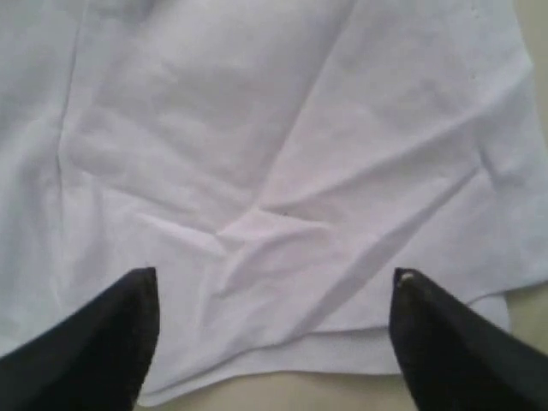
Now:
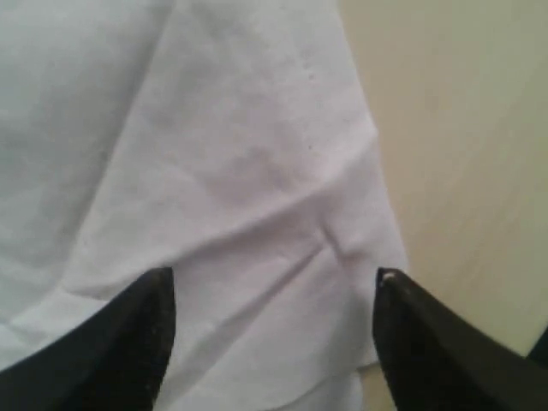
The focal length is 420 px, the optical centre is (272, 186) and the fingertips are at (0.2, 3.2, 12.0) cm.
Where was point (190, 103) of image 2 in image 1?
[375, 48]
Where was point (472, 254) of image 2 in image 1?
out of view
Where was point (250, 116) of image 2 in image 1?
[423, 53]
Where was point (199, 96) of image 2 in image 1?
[383, 41]
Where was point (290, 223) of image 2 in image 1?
[452, 145]
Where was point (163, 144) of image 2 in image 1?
[350, 83]
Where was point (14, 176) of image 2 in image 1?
[235, 114]
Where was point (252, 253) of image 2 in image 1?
[416, 173]
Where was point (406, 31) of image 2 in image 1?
out of view
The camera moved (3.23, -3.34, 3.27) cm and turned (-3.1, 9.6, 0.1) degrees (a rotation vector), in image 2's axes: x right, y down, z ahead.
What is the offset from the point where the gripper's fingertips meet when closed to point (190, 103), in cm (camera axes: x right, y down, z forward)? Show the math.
Same point in image 1: (375, 48)
Lens distortion: small
Corrected for the turn = (375, 48) rotated by (3.1, -9.6, -0.1) degrees = (304, 26)
Disparity in x = 304 - 190 = 114 px
Pixels from centre = 304 - 272 = 32 px
Depth = (focal length * move right - pixels from centre * move ahead) / disparity = (420 * 3.23 - 32 * 3.27) / 114 = (1356.6 - 104.64) / 114 = 1251.96 / 114 = 11.0 cm
Right of the camera = (x - centre x) * depth / focal length = (190 - 272) * 11.0 / 420 = -2.1 cm
Down from the camera = (y - centre y) * depth / focal length = (103 - 186) * 11.0 / 420 = -2.2 cm
Offset = (right, down, depth) - fingertips = (-2.1, -2.2, 11.0) - (0.2, 3.2, 12.0) = (-2.3, -5.4, -1.0) cm
Is that point where the fingertips would close? no
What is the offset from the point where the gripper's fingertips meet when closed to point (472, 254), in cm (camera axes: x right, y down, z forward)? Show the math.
Same point in image 1: out of view, so can't triangulate
Estimated depth: about 13.5 cm
Right of the camera = (x - centre x) * depth / focal length = (472 - 272) * 13.5 / 420 = 6.4 cm
Down from the camera = (y - centre y) * depth / focal length = (254 - 186) * 13.5 / 420 = 2.2 cm
Offset = (right, down, depth) - fingertips = (6.4, 2.2, 13.5) - (0.2, 3.2, 12.0) = (6.2, -1.0, 1.5) cm
Is that point where the fingertips would close? no
